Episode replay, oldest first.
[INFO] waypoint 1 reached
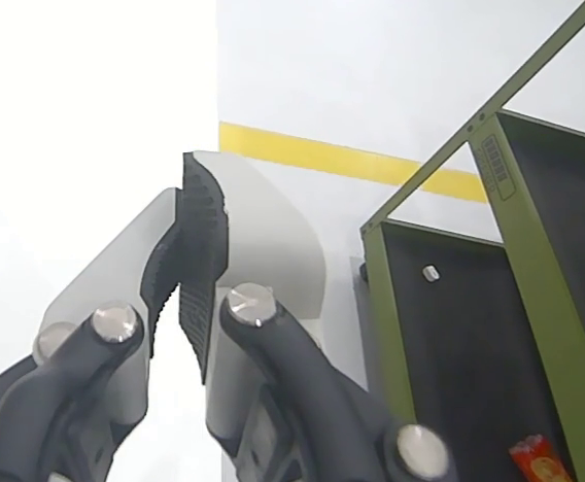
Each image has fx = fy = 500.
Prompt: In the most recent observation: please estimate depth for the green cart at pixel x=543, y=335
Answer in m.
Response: 0.67 m

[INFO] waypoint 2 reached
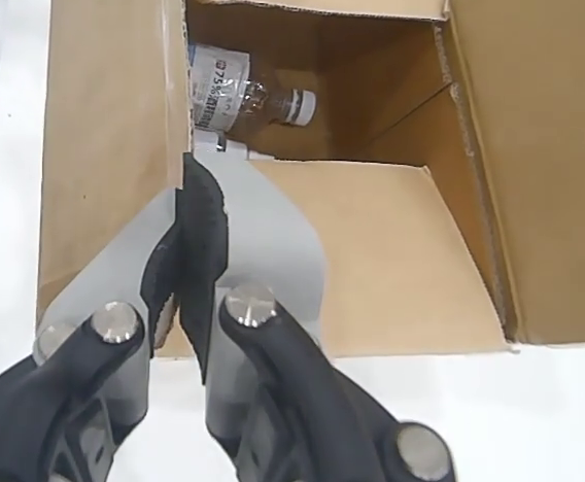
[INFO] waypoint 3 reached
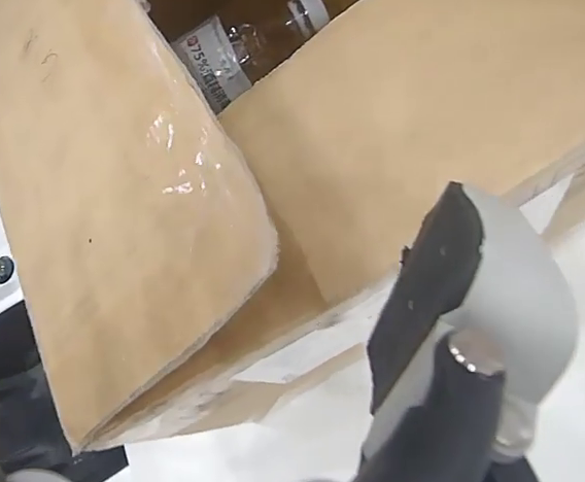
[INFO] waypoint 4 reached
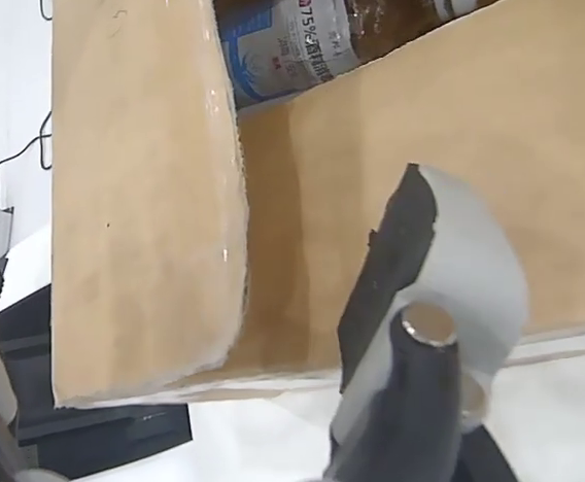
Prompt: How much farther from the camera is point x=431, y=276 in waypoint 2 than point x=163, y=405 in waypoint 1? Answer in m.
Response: 0.04 m

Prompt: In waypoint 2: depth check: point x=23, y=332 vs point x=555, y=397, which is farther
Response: point x=555, y=397

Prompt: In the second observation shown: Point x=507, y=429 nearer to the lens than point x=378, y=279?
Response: no

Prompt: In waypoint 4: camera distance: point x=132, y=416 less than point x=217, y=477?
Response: no

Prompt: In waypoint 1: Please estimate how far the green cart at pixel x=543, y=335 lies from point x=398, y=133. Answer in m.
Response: 0.95 m

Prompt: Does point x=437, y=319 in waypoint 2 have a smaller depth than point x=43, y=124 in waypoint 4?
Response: yes

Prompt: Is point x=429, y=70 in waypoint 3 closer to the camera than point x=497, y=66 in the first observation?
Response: yes

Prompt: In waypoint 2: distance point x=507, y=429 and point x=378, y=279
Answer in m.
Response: 0.26 m

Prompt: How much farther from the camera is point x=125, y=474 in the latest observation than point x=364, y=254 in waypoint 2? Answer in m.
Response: 0.36 m

